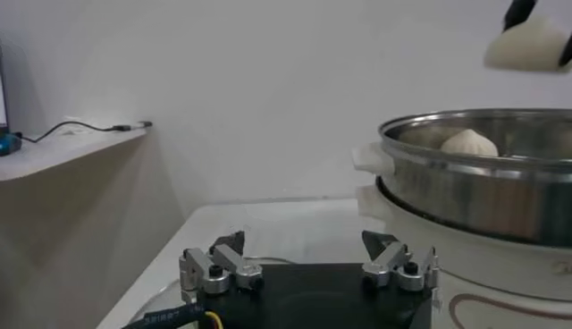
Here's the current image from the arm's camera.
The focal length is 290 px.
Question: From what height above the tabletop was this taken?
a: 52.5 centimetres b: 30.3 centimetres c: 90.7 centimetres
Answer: b

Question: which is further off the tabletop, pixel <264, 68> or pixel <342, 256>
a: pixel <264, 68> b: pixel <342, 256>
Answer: a

